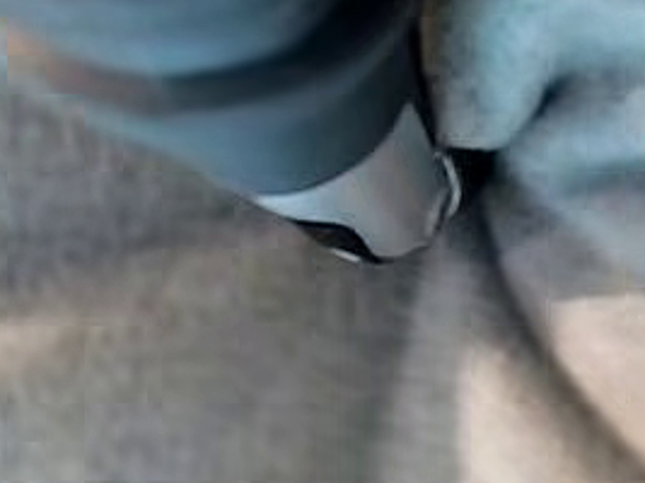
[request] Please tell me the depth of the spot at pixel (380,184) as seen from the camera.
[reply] 9.2 centimeters.
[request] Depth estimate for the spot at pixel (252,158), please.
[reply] I'd say 8.7 centimeters.
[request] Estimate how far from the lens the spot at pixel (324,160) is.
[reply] Estimated at 8.7 centimeters.
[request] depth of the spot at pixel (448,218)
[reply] I'd estimate 10.9 centimeters.
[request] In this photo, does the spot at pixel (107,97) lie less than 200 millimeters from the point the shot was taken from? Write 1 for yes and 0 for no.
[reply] 1
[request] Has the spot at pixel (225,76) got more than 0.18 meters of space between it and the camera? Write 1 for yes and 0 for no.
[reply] 0
